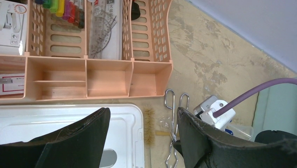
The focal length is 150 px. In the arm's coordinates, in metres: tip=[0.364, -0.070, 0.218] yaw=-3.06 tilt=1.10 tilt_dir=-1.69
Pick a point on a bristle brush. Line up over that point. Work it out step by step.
Bristle brush: pixel (149, 126)
Spot straight below the gripper: (113, 115)
Offset right in the image ~ 0.086 m
Offset up in the image ~ -0.022 m
Image right, in the arm's axes = (cos(yaw), sin(yaw)) = (cos(-3.06), sin(-3.06)) = (-0.997, -0.082)
Image up, in the arm's axes = (-sin(yaw), cos(yaw)) = (0.082, -0.997)
Move = offset right * image right + offset up * image up = 0.086 * (-0.997, -0.082) + (-0.022) * (0.082, -0.997) = (-0.088, 0.015) m
Target = tip + move = (0.364, -0.070) + (-0.088, 0.015) = (0.276, -0.055) m
Distance to move = sqrt((-0.088)**2 + 0.015**2) = 0.089 m
Lined up before moving (within 0.02 m)? 0.089 >= 0.02, so no
